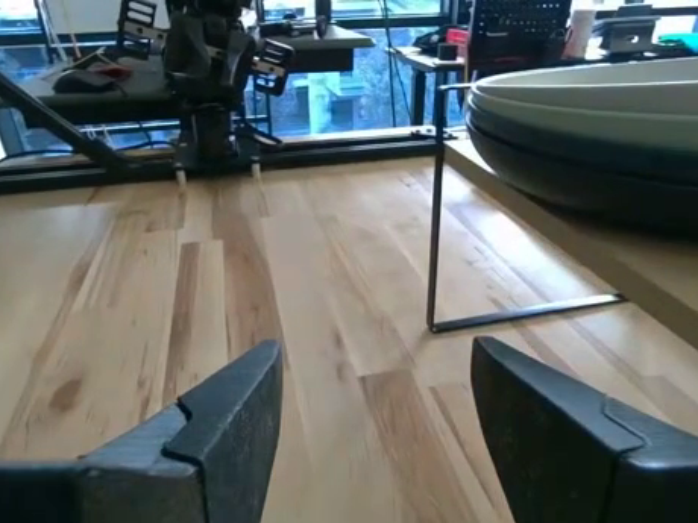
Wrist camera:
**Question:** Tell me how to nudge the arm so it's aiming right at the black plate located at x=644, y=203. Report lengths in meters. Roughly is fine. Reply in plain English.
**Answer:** Slide 0.10 m to the right and 0.02 m up.

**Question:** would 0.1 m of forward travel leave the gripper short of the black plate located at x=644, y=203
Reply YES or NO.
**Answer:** NO.

